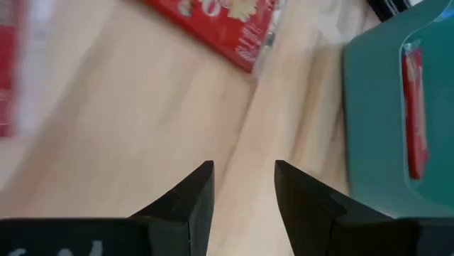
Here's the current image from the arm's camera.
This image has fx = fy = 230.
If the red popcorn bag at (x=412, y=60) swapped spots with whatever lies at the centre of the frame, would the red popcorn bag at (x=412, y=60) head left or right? Left
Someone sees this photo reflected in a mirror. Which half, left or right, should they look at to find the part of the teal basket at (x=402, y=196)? Left
